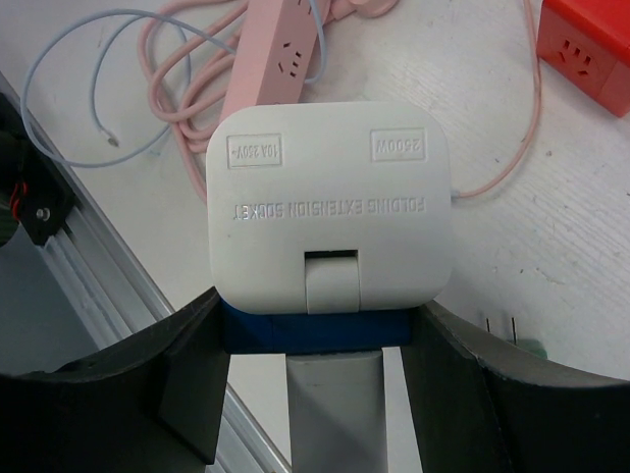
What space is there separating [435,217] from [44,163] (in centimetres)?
43.9

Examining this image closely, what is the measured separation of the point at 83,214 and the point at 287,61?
273 millimetres

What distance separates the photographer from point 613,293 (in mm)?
205

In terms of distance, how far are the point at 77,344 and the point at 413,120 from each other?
0.402 metres

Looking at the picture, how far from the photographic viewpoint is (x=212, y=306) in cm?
11.6

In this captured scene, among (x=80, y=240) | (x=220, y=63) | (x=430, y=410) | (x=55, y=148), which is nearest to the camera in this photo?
(x=430, y=410)

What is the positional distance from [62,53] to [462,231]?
0.444 m

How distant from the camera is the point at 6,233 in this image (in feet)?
1.456

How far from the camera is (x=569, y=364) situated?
0.213 m

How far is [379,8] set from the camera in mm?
262

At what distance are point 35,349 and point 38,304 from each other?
0.154 feet

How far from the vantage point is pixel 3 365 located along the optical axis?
44.0cm

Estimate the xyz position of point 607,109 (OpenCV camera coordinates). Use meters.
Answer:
(0.156, -0.068, 0.210)

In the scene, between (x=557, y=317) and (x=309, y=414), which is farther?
(x=557, y=317)

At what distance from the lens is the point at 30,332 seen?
42.1 centimetres

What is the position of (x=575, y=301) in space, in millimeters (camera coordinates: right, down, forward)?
(141, 35, 213)

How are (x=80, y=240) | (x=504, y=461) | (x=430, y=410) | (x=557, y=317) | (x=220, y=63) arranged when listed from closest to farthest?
(x=504, y=461) → (x=430, y=410) → (x=557, y=317) → (x=220, y=63) → (x=80, y=240)

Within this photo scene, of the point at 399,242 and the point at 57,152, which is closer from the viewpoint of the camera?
the point at 399,242

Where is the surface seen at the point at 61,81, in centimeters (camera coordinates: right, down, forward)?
(-26.7, -16.4, 42.5)

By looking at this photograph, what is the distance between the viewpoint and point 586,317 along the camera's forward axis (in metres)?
0.210

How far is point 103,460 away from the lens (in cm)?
6.3

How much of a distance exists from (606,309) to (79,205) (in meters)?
0.441
